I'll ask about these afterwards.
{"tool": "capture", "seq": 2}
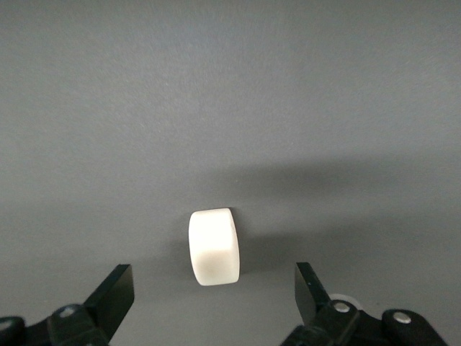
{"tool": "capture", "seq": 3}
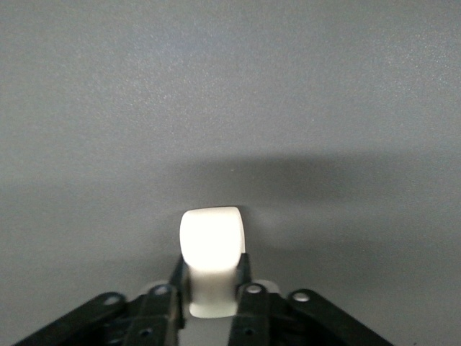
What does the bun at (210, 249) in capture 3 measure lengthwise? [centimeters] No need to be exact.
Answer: 6 centimetres.
